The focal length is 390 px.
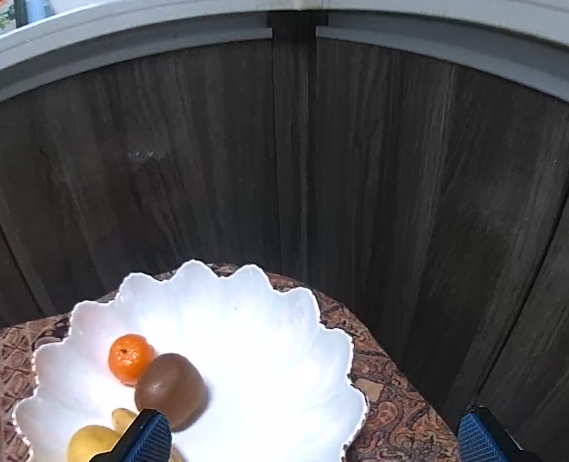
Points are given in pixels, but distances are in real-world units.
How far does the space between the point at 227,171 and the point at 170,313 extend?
0.772 feet

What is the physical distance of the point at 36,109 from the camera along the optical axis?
0.376m

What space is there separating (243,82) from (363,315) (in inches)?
13.89

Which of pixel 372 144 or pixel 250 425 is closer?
pixel 250 425

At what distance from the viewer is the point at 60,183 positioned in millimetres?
432

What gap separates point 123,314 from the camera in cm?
35.3

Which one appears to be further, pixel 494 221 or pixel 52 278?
pixel 52 278

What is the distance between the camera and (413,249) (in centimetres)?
38.8

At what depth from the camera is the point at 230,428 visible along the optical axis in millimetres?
291

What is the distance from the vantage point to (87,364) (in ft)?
1.044

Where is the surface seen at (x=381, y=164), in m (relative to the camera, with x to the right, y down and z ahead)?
(0.101, -0.073, 0.403)

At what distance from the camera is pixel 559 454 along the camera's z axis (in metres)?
0.241

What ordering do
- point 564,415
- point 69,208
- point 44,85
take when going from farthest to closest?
point 69,208
point 44,85
point 564,415

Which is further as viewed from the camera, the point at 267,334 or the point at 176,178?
the point at 176,178

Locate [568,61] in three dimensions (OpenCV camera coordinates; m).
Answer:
(0.173, -0.119, 0.183)

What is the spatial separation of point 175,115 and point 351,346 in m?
0.350

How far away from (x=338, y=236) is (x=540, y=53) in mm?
373

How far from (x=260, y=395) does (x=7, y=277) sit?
40.0 centimetres

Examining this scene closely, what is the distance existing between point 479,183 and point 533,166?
57 mm

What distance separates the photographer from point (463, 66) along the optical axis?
10.48 inches

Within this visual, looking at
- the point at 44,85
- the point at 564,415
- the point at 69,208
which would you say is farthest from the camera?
the point at 69,208

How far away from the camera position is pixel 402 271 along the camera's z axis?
0.416 m

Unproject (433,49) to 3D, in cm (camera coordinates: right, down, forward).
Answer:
(11.9, -15.9, 28.8)
